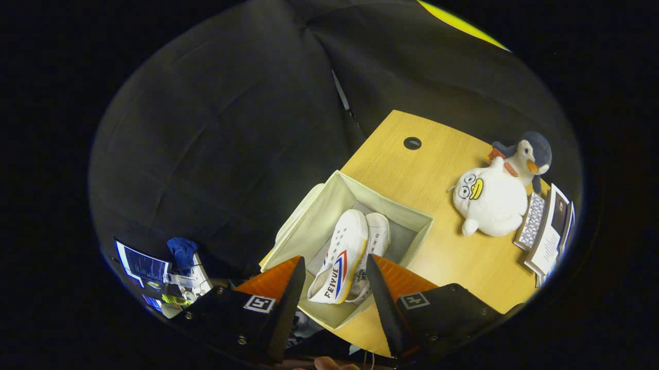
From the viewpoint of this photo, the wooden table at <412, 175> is 0.437 m away.
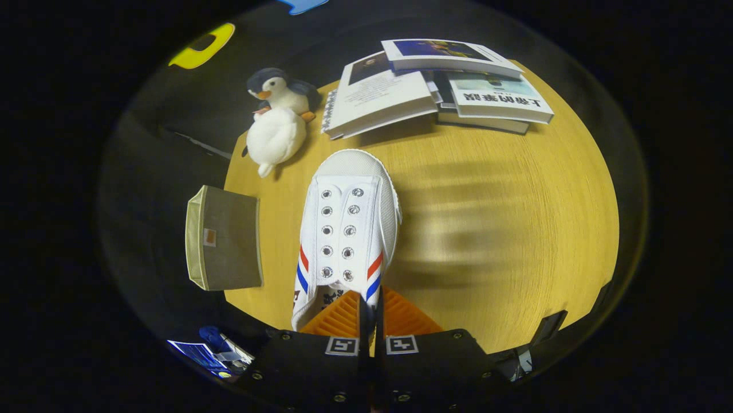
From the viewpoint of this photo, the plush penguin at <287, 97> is 0.346 m away.
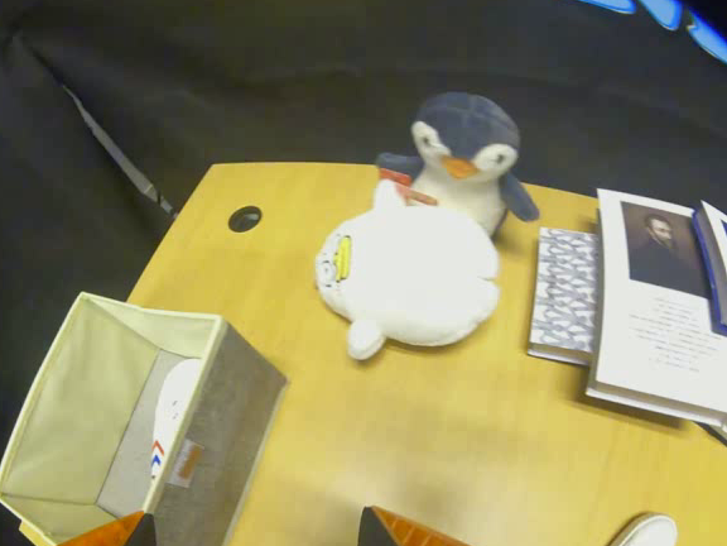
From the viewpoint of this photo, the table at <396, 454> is 0.383 m away.
